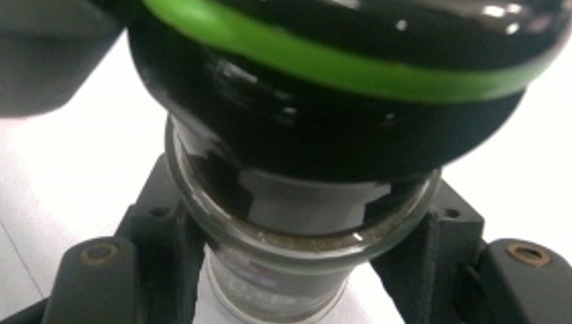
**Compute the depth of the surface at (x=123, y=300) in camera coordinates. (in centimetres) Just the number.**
5.4

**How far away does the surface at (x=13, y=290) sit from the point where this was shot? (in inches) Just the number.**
5.0

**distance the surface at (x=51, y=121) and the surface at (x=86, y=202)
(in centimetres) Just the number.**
3.7

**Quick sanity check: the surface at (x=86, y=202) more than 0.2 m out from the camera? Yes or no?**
no

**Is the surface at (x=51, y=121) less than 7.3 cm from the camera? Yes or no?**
no

